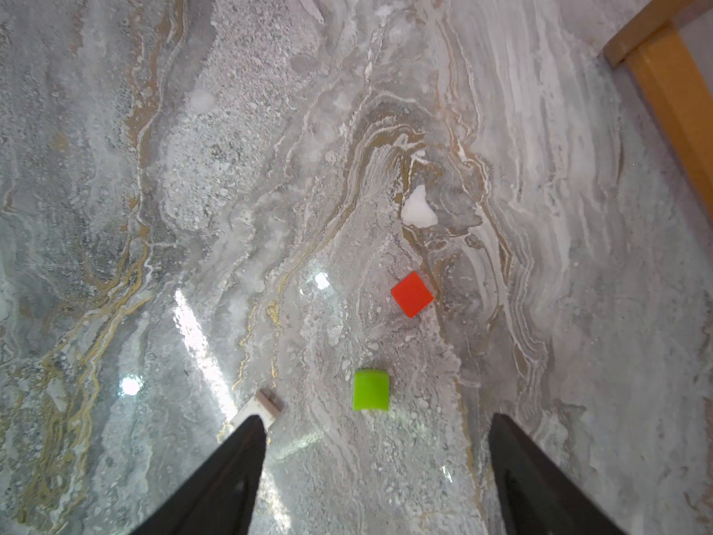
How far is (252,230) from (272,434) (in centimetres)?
9.9

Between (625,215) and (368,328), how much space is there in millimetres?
150

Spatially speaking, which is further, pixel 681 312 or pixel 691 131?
pixel 681 312

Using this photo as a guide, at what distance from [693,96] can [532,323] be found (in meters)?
0.122

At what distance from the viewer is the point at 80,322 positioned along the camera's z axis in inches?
6.40

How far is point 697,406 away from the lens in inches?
5.96

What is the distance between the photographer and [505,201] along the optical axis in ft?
0.510

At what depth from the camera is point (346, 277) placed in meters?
0.158

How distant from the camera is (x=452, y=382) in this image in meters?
0.156

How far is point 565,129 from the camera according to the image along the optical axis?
0.154 meters

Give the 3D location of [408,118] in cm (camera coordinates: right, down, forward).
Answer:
(2.8, -7.4, 15.7)

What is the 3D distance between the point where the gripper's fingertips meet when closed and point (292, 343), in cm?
7.6

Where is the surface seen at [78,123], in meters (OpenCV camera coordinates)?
(-0.144, -0.070, 0.163)

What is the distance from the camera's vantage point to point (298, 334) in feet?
0.521

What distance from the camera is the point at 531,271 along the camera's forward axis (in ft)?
0.508

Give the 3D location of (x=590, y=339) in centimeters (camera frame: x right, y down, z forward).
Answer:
(12.6, 3.6, 15.4)

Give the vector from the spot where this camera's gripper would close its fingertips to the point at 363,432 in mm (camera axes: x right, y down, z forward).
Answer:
(-2, 31, 62)

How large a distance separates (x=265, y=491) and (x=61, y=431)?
4.22 inches

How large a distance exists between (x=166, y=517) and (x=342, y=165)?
0.139m

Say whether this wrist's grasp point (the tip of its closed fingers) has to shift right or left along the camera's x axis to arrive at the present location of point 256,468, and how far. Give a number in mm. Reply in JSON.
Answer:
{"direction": "left", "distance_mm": 37}

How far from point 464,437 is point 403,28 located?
8.08 inches

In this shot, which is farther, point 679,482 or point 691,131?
point 679,482

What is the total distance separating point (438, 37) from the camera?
157 millimetres

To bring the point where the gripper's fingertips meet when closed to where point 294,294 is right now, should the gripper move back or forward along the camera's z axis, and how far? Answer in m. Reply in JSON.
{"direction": "forward", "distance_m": 0.063}
